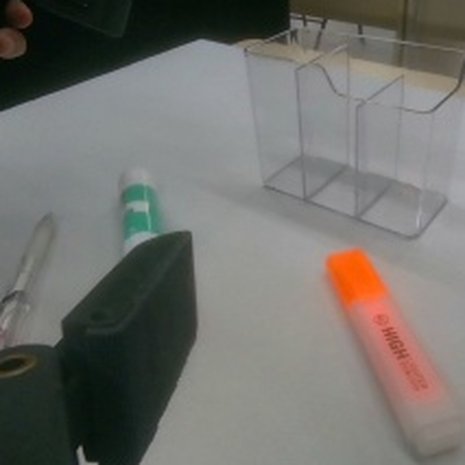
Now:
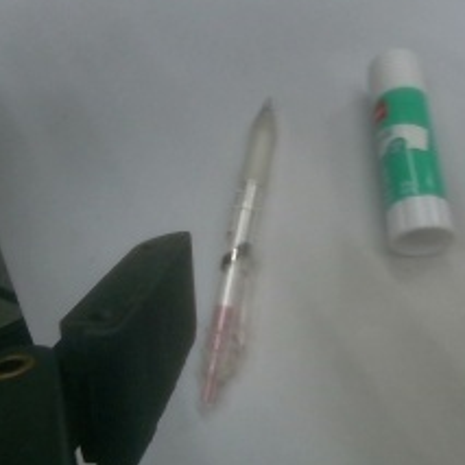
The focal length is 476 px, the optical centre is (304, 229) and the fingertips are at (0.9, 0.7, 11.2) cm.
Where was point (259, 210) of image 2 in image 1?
[36, 274]
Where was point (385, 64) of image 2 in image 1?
[128, 175]
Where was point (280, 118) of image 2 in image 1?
[59, 223]
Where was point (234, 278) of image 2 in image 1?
[10, 310]
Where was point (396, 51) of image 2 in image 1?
[134, 168]
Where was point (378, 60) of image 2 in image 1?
[124, 173]
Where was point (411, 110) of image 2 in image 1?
[140, 193]
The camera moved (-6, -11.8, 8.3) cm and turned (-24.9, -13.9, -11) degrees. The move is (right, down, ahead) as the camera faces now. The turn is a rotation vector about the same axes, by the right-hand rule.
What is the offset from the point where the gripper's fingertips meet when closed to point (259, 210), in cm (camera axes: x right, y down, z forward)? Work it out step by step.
In image 1: (36, 274)
Lens distortion: small
Without the rotation = (36, 274) rotated by (24.9, 13.9, 11) degrees = (176, 25)
Parallax in y = 25 - 210 = -185 px
Pixels from centre = 25 - 229 = -204 px
Depth = (focal length * move down - pixels from centre * move ahead) / parallax = (476 * (-11.8) - (-204) * 8.3) / (-185) = (-5616.8 - (-1693.2)) / (-185) = -3923.6 / (-185) = 21.2 cm
Right of the camera = (x - centre x) * depth / focal length = (259 - 304) * 21.2 / 476 = -2.0 cm
Down from the camera = (y - centre y) * depth / focal length = (210 - 229) * 21.2 / 476 = -0.8 cm
Offset = (right, down, depth) - fingertips = (-2.0, -0.8, 21.2) - (0.9, 0.7, 11.2) = (-2.9, -1.5, 10.0) cm
Between the fingers? no
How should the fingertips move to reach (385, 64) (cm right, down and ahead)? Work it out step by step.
In image 1: (128, 175)
Lens distortion: small
Without the rotation = (128, 175) rotated by (24.9, 13.9, 11) degrees = (269, -77)
Parallax in y = -77 - 64 = -141 px
Pixels from centre = -77 - 229 = -306 px
Depth = (focal length * move down - pixels from centre * move ahead) / parallax = (476 * (-11.8) - (-306) * 8.3) / (-141) = (-5616.8 - (-2539.8)) / (-141) = -3077 / (-141) = 21.8 cm
Right of the camera = (x - centre x) * depth / focal length = (385 - 304) * 21.8 / 476 = 3.7 cm
Down from the camera = (y - centre y) * depth / focal length = (64 - 229) * 21.8 / 476 = -7.6 cm
Offset = (right, down, depth) - fingertips = (3.7, -7.6, 21.8) - (0.9, 0.7, 11.2) = (2.8, -8.3, 10.6) cm
Between the fingers? no
